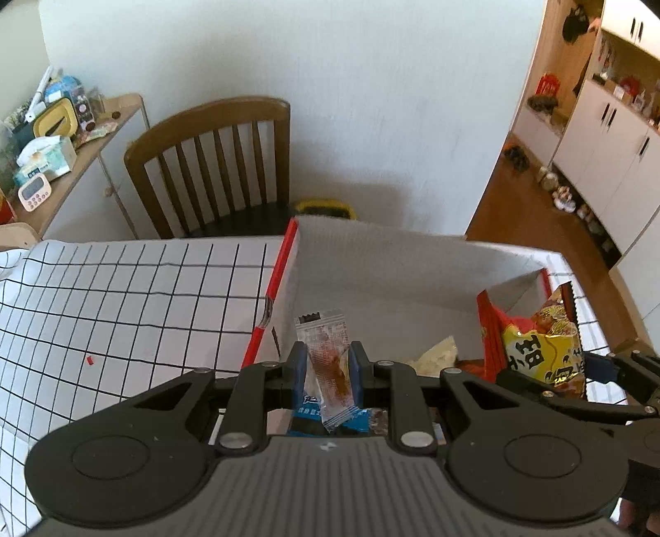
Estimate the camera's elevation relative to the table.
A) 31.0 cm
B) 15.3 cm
A) 31.0 cm
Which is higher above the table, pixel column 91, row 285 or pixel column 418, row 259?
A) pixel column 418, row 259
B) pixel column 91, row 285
A) pixel column 418, row 259
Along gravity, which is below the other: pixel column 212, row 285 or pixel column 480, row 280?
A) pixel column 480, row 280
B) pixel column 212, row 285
B) pixel column 212, row 285
